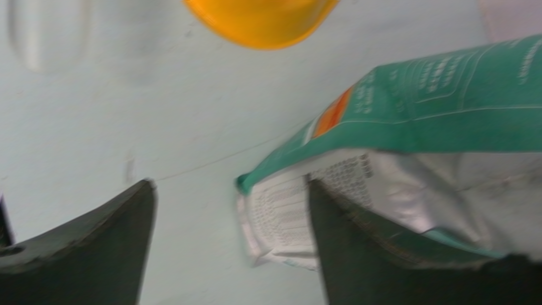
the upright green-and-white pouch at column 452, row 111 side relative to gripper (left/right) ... Right.
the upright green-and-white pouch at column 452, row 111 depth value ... 165 millimeters.
